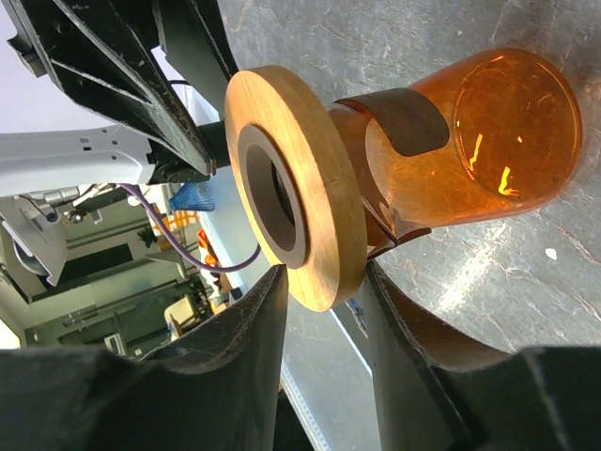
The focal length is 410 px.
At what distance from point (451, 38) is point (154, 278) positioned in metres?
6.374

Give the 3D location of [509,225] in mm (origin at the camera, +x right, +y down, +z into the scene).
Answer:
(127, 0, 236)

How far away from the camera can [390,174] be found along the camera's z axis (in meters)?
0.149

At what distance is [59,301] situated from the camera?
5812mm

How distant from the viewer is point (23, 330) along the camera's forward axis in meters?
5.564

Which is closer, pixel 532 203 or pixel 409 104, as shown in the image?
pixel 409 104

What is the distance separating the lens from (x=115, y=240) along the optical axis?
20.144 ft

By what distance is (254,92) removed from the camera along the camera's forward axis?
0.470 ft

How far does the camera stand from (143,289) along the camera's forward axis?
6048 millimetres

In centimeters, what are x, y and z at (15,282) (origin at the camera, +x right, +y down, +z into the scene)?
(-385.3, 77.1, 574.1)

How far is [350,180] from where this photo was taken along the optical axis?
0.124 meters

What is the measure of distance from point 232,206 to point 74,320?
5.920m

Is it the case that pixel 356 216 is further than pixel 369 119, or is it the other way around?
pixel 369 119

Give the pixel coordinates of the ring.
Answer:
[309, 197]

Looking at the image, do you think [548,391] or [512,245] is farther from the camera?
[512,245]

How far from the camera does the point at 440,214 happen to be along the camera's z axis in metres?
0.169

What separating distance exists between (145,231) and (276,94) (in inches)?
258.11

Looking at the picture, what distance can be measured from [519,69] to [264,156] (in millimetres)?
136
